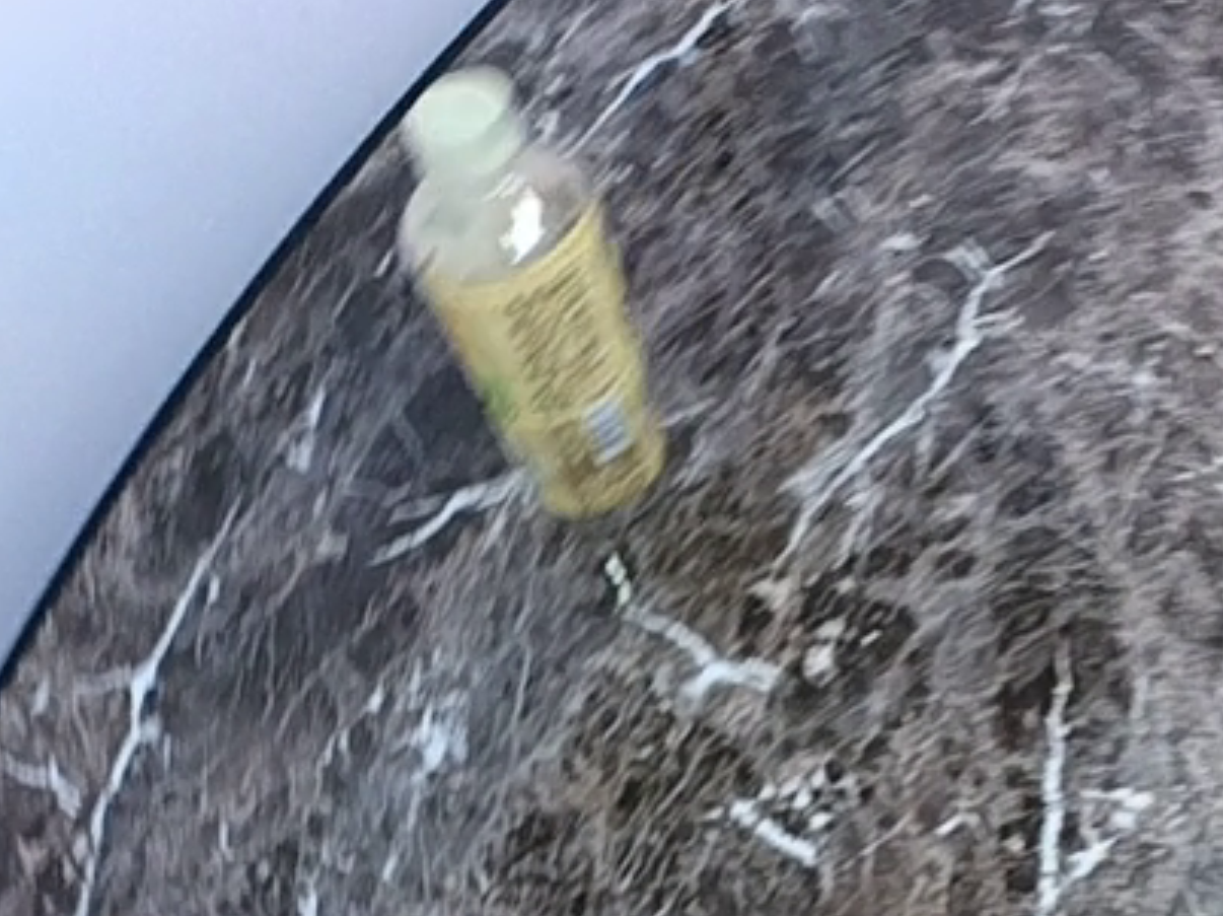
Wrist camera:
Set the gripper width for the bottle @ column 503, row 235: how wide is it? Probably around 6.0 centimeters.
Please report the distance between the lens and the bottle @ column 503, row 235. I'd say 29.4 centimeters.
